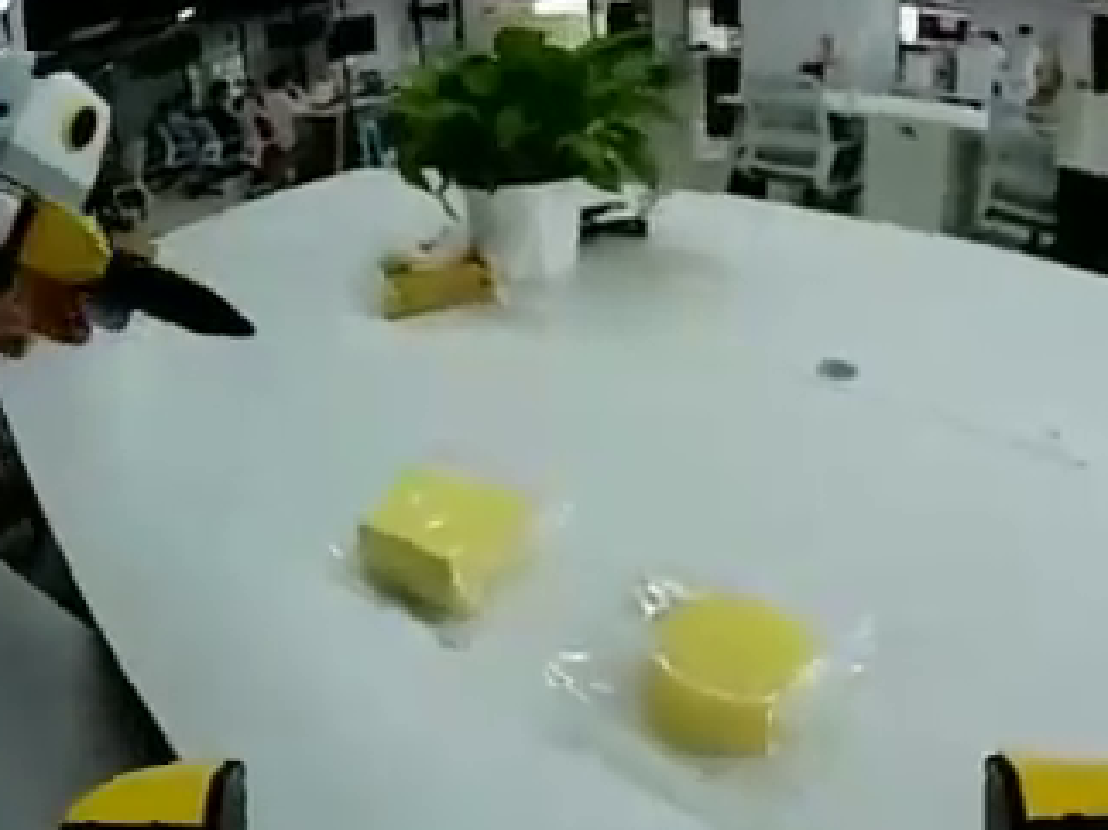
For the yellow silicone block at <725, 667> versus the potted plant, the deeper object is the potted plant.
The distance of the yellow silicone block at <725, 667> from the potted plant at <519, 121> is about 64.7 cm.
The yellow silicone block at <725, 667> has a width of 6.8 cm.
